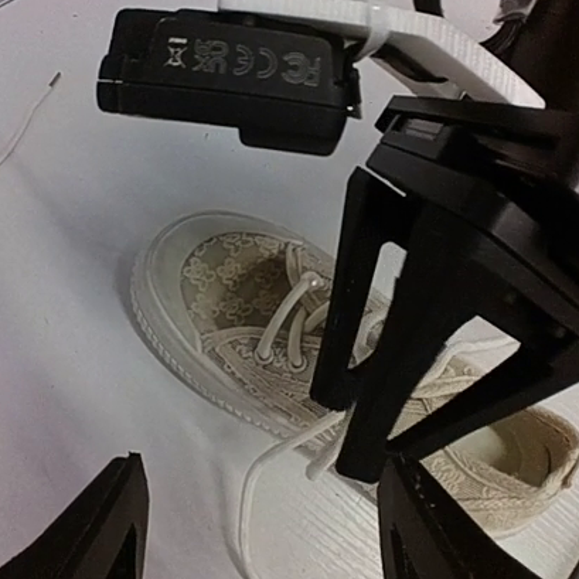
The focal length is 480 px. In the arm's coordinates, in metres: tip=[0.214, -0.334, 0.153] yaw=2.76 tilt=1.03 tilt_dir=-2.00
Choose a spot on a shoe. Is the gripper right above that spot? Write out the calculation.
Shoe: pixel (230, 290)
Going straight down, the gripper lands at: (247, 498)
Error right in the image ~ -0.012 m
Error up in the image ~ 0.100 m
Image right, in the arm's axes = (cos(yaw), sin(yaw)) = (cos(2.76), sin(2.76)) = (-0.928, 0.372)
Image up, in the arm's axes = (-sin(yaw), cos(yaw)) = (-0.372, -0.928)
Move = error right * image right + error up * image up = -0.012 * (-0.928, 0.372) + 0.100 * (-0.372, -0.928) = (-0.026, -0.097) m
Target = tip + move = (0.214, -0.334) + (-0.026, -0.097) = (0.188, -0.431) m
Length of the move = sqrt((-0.026)**2 + (-0.097)**2) = 0.100 m
Lined up (within 0.02 m)? 0.100 >= 0.02, so no
